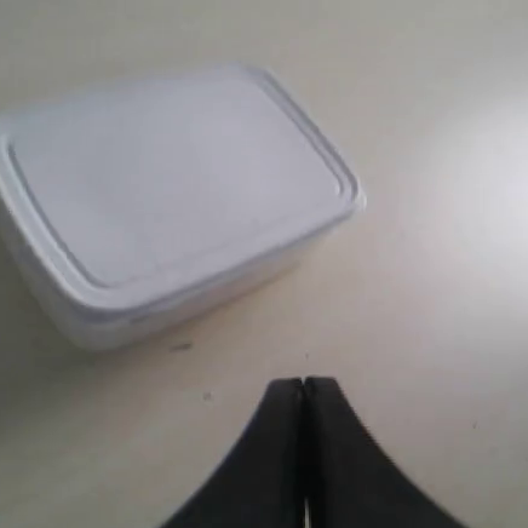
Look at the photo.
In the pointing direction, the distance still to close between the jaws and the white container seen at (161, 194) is 199 mm.
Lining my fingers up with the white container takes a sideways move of 71 mm left.
